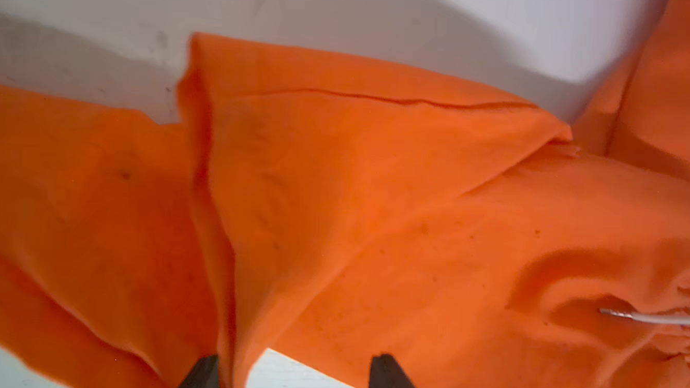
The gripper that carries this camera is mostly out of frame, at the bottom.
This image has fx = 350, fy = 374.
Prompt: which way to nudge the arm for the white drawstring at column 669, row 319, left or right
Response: right

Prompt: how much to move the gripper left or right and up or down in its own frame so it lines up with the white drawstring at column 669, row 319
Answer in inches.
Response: right 7.9, down 2.5

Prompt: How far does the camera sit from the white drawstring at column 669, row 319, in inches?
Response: 7.4

